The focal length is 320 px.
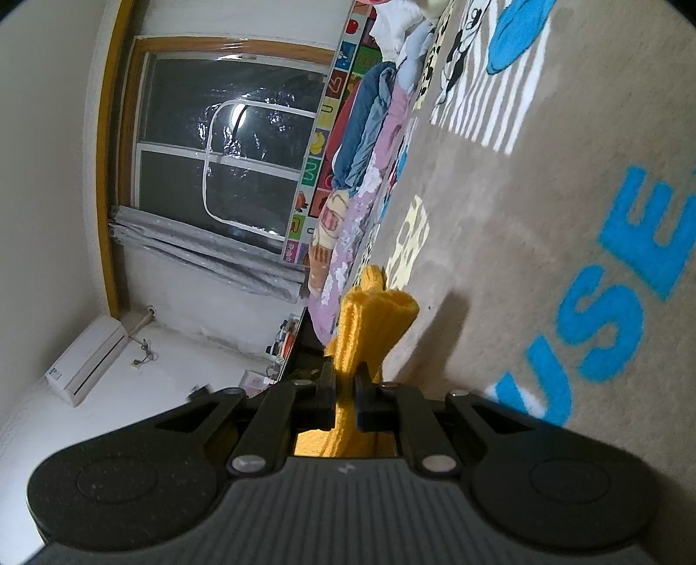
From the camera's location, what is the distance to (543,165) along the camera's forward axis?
0.307 feet

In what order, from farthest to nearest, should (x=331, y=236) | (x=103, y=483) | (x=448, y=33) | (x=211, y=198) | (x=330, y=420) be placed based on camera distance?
(x=211, y=198)
(x=331, y=236)
(x=448, y=33)
(x=330, y=420)
(x=103, y=483)

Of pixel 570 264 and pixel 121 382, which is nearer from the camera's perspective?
pixel 570 264

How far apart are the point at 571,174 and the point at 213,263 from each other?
217.5cm

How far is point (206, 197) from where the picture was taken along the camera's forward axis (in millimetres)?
1971

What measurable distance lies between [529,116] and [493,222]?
52 millimetres

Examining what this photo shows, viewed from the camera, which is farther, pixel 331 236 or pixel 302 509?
pixel 331 236

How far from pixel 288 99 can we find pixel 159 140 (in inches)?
39.19

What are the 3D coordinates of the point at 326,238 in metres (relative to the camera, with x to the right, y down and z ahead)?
(-0.088, -0.263, 1.547)

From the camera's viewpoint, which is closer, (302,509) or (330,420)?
(302,509)

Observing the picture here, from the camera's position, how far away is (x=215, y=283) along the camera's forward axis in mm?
2275

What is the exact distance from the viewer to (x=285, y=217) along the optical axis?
6.472 ft

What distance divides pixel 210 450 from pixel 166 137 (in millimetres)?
2378

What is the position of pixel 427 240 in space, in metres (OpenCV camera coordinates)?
(0.064, -0.040, 0.242)

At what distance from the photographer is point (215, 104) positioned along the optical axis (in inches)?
64.89

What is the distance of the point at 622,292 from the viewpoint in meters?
0.050

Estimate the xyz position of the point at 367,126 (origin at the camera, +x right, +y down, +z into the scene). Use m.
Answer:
(0.090, -0.662, 1.167)

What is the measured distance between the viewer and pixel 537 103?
101mm

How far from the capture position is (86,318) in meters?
2.134

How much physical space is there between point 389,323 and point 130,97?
254.5cm

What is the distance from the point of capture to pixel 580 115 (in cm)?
7.0

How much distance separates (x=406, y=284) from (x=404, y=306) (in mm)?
146

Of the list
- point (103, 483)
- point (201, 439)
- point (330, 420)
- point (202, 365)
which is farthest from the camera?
point (202, 365)
